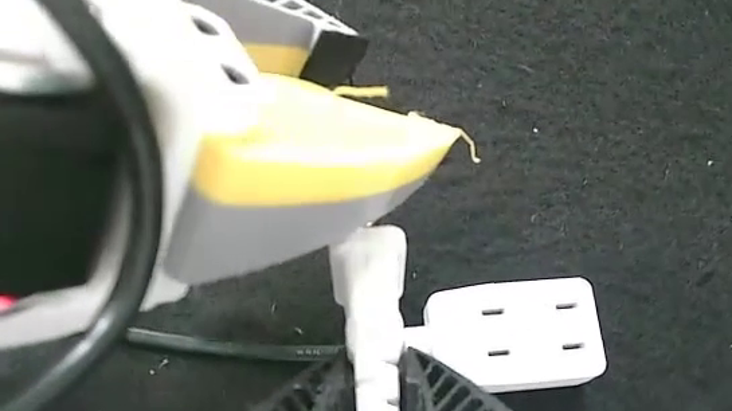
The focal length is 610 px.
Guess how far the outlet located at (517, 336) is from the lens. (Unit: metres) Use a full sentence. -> The outlet located at (517, 336) sits 0.171 metres from the camera.
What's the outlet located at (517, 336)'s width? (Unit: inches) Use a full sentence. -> Width-wise, the outlet located at (517, 336) comes in at 1.2 inches.
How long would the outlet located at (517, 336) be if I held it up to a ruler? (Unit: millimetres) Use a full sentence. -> At full length, the outlet located at (517, 336) measures close to 51 millimetres.
